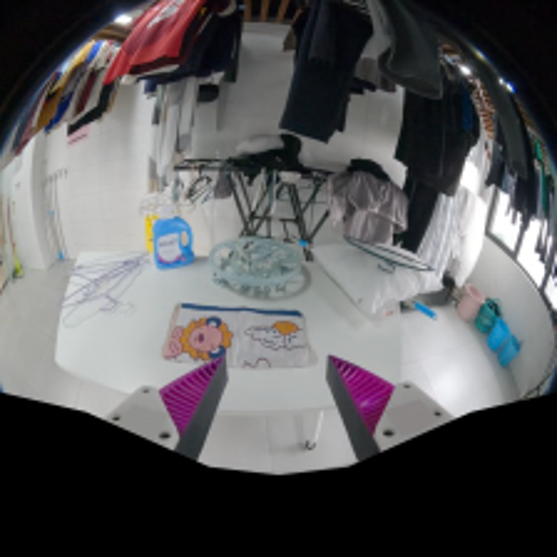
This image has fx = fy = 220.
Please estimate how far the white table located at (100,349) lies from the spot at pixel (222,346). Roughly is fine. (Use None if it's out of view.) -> About 332 mm
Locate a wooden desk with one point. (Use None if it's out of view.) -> None
